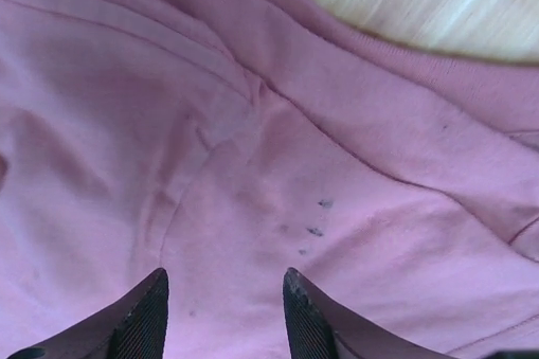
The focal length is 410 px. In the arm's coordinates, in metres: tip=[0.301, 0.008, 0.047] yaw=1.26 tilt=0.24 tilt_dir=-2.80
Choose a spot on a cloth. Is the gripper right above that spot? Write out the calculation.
Cloth: at (190, 124)
Going straight down, the gripper lands at: (237, 231)
Offset right in the image ~ -0.016 m
Offset up in the image ~ 0.047 m
Image right, in the arm's axes = (cos(yaw), sin(yaw)) = (cos(1.26), sin(1.26)) = (0.306, 0.952)
Image up, in the arm's axes = (-sin(yaw), cos(yaw)) = (-0.952, 0.306)
Move = offset right * image right + offset up * image up = -0.016 * (0.306, 0.952) + 0.047 * (-0.952, 0.306) = (-0.050, -0.001) m
Goal = tip + move = (0.301, 0.008) + (-0.050, -0.001) = (0.251, 0.007) m
Length of the move = sqrt((-0.050)**2 + (-0.001)**2) = 0.050 m
Lined up (within 0.02 m)? 0.050 >= 0.02, so no
